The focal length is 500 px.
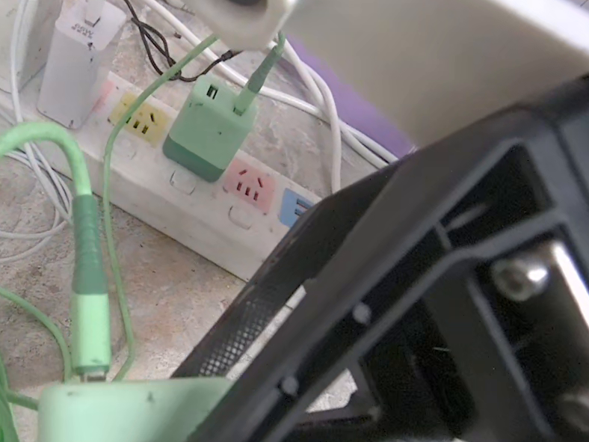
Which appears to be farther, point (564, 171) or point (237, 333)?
point (237, 333)

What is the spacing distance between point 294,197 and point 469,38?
0.256m

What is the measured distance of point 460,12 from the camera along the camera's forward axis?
112 millimetres

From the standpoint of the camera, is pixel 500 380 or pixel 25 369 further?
pixel 25 369

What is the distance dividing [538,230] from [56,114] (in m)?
0.261

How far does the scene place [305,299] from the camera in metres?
0.090

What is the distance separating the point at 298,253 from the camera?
13.6 centimetres

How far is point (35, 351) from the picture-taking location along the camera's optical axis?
0.735 ft

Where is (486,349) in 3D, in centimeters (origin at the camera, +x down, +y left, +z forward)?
(2.0, -2.9, 9.3)

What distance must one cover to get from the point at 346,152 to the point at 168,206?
9.46 inches

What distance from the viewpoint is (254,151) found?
42.9 cm

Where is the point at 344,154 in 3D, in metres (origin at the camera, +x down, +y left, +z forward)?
(-0.054, -0.038, 0.505)

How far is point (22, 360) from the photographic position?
217mm

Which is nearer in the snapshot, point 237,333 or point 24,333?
point 237,333

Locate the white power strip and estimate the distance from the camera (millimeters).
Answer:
[144, 165], 301 millimeters

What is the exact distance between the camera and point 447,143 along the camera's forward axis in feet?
0.321

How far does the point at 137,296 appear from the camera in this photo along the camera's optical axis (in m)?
0.280

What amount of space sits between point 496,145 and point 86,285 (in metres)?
0.074
